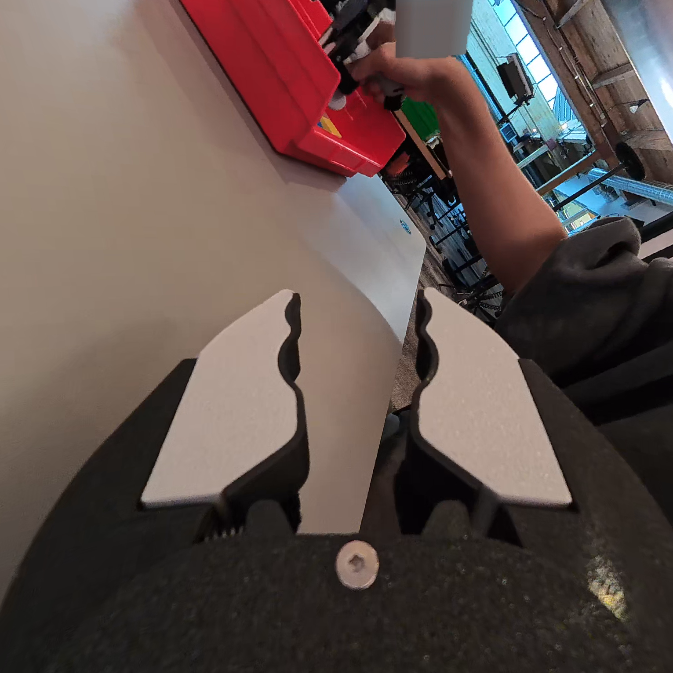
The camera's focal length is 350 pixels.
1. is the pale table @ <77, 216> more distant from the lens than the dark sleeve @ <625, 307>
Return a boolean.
False
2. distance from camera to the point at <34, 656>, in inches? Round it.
Roughly 2 in.
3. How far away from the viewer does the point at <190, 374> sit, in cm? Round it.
Roughly 9 cm.
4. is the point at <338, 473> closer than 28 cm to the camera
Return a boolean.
True
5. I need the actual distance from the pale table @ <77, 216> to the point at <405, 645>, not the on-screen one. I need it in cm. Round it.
Roughly 21 cm.
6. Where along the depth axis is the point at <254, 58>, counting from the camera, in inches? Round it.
Roughly 14 in.
